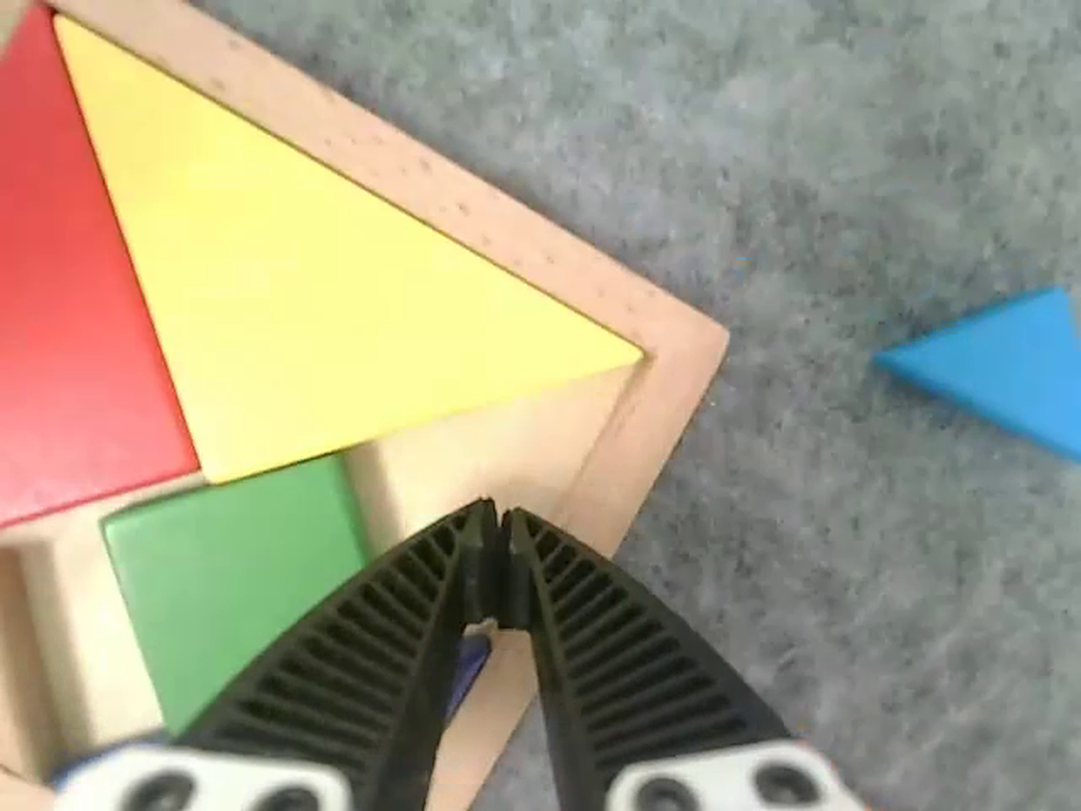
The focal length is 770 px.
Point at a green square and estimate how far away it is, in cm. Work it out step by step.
Position in the image: (223, 565)
Edges: (133, 627), (365, 549)
Apparent span = √((365 - 133)² + (627 - 549)²) = 245 px
Actual span ≈ 3.7 cm
Depth = focal length · actual span / apparent span = 770 · 3.7 / 245 = 11.6 cm
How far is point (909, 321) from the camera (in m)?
0.141
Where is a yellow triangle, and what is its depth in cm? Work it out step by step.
Position in the image: (325, 321)
Edges: (197, 448), (351, 182)
Apparent span = √((351 - 197)² + (448 - 182)²) = 307 px
Actual span ≈ 4.7 cm
Depth = focal length · actual span / apparent span = 770 · 4.7 / 307 = 11.8 cm
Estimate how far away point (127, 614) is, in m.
0.124
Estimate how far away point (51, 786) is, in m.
0.121
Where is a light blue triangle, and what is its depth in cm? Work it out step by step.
Position in the image: (1007, 362)
Edges: (976, 411), (1032, 294)
Apparent span = √((1032 - 976)² + (411 - 294)²) = 130 px
Actual span ≈ 2.3 cm
Depth = focal length · actual span / apparent span = 770 · 2.3 / 130 = 13.6 cm
